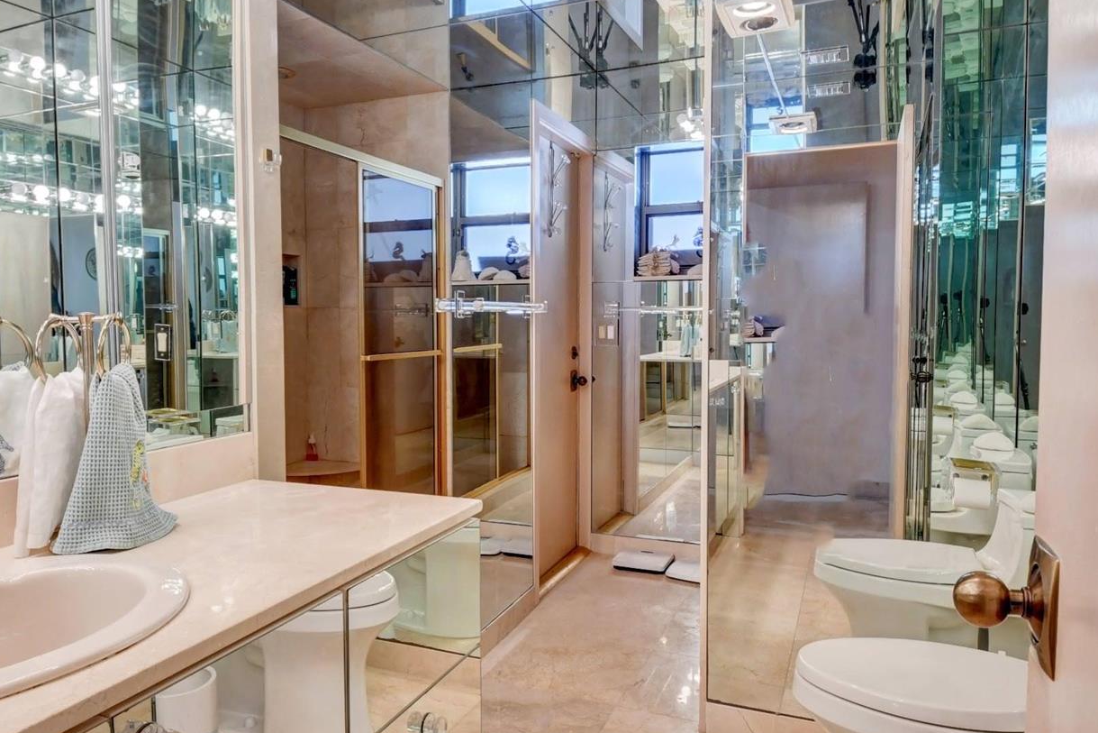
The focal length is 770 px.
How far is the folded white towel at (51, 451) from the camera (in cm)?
110.7
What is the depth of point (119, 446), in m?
1.084
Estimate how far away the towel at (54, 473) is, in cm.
110.7
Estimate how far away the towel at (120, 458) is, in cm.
113.9
